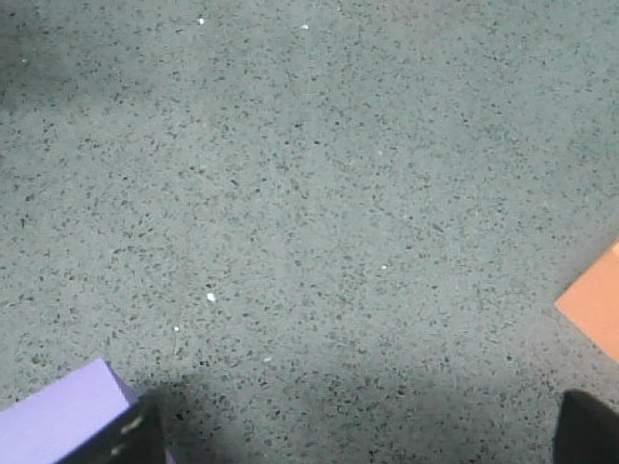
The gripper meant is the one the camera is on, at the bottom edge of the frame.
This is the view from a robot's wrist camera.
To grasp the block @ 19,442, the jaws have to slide left.
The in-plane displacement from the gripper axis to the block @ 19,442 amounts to 11 cm to the left and 5 cm down.
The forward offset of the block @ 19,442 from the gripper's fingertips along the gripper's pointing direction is 7 cm.
